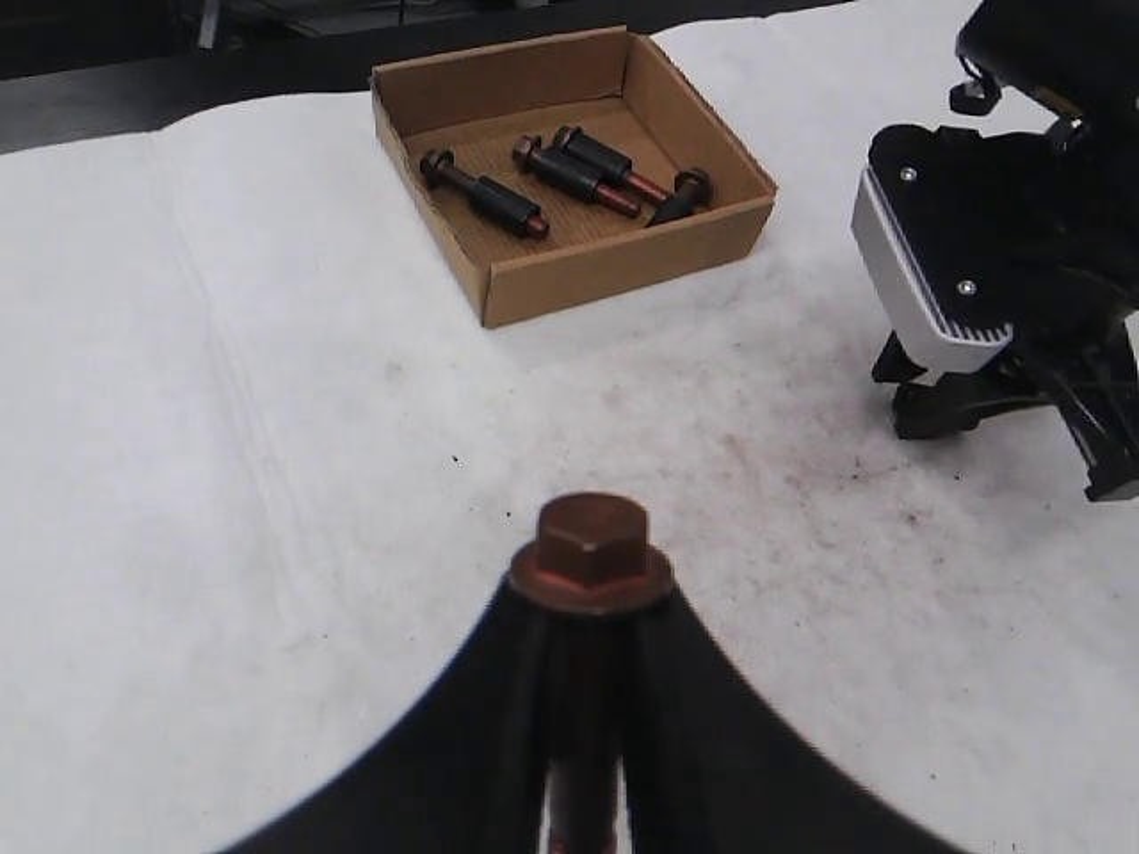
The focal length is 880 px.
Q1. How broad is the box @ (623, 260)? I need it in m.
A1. 0.17 m

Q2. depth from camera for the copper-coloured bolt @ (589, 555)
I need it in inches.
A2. 4 in

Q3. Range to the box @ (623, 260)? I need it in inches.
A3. 16 in

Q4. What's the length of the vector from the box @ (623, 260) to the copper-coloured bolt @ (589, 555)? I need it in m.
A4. 0.32 m

